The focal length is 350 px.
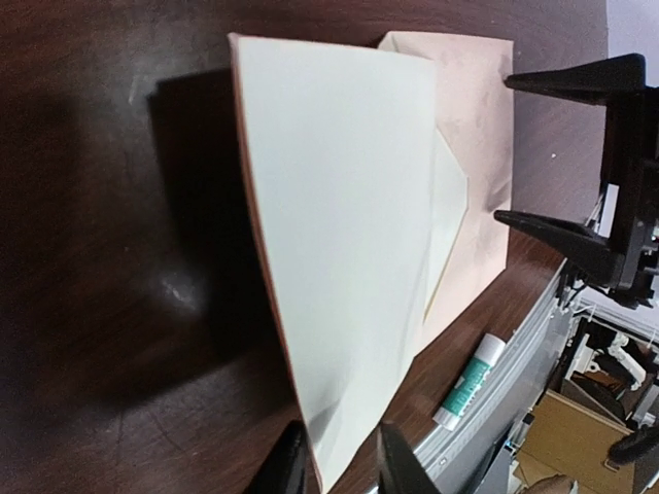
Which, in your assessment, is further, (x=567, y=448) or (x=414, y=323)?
(x=567, y=448)

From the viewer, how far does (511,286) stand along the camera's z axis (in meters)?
0.28

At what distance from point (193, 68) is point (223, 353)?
0.09 meters

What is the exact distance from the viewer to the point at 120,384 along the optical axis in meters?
0.08

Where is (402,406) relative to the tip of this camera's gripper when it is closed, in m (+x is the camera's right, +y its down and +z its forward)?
(0.039, 0.041, 0.112)

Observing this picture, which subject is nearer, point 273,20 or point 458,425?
point 273,20

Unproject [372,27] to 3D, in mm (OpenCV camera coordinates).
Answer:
(12, -79, 101)

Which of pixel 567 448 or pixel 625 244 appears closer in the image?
pixel 625 244

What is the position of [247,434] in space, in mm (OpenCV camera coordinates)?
(-36, 71, 124)

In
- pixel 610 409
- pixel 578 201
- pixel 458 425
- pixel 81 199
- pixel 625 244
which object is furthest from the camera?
pixel 610 409

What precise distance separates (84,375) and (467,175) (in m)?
0.18

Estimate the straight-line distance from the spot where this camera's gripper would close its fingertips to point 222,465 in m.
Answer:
0.06

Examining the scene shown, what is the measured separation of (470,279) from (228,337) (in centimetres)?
15.6

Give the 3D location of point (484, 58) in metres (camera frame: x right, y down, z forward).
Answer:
(0.076, -0.104, 0.149)

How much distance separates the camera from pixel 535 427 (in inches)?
88.49

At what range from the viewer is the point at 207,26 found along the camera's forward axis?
0.229 ft

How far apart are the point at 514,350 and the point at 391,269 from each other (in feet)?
1.04

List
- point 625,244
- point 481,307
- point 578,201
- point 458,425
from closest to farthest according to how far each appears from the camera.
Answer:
point 625,244 → point 481,307 → point 458,425 → point 578,201

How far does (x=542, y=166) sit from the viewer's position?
246 millimetres

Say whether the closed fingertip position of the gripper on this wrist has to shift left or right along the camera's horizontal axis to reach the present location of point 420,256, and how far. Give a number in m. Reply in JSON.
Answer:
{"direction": "right", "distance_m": 0.036}

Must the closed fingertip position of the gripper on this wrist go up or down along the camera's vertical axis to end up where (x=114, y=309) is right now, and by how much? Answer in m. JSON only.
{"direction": "up", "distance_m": 0.039}

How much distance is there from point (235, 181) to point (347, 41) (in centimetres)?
5.8

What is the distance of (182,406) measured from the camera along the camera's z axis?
0.10m

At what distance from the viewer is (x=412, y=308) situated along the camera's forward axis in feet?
0.54

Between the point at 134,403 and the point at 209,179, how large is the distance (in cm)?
7.2

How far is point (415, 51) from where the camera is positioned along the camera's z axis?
11.7 centimetres

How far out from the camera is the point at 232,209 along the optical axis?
93 mm
